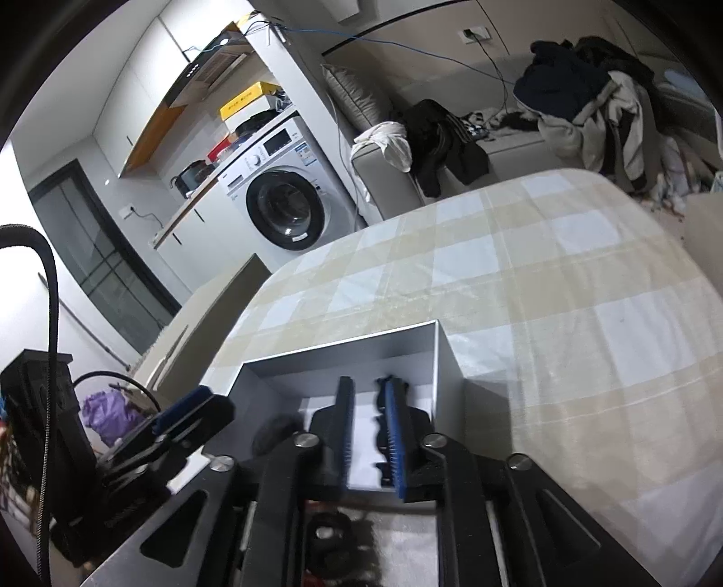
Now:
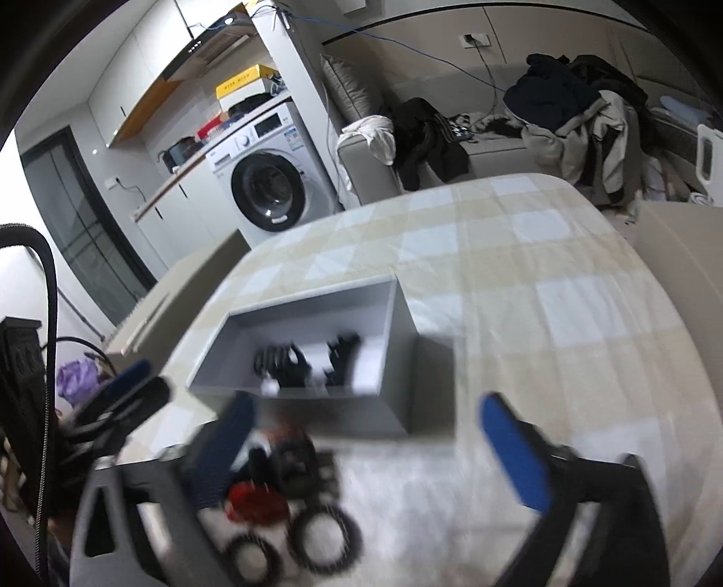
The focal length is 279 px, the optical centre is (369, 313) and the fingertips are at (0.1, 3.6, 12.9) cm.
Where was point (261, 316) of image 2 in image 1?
[283, 364]
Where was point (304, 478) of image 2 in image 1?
[341, 556]
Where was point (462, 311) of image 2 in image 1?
[514, 347]
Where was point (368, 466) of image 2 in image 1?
[411, 540]
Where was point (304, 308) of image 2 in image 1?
[333, 355]
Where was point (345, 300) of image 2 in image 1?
[380, 345]
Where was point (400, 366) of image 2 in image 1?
[450, 425]
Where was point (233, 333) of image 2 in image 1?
[252, 381]
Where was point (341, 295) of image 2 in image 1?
[375, 340]
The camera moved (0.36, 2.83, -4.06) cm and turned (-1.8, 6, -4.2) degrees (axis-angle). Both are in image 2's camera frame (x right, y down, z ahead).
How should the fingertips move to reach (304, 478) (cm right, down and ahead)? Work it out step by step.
Match in image 1: (341, 556)
Lens distortion: too large to triangulate
Depth by eye ~ 15.2 cm
Right of the camera ~ -4.2 cm
Down from the camera ~ 10.5 cm
From the fingertips = (right, down, depth) - fingertips = (-4.2, 10.5, 15.2) - (0.1, 3.6, 12.9) = (-4.3, 6.9, 2.3) cm
Between the fingers? no
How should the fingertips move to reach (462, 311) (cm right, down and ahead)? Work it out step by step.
Match in image 1: (514, 347)
Lens distortion: too large to triangulate
Depth by eye ~ 24.0 cm
Right of the camera ~ 8.3 cm
Down from the camera ~ -0.2 cm
From the fingertips = (right, down, depth) - fingertips = (8.3, -0.2, 24.0) - (0.1, 3.6, 12.9) = (8.2, -3.8, 11.1) cm
Between the fingers? no
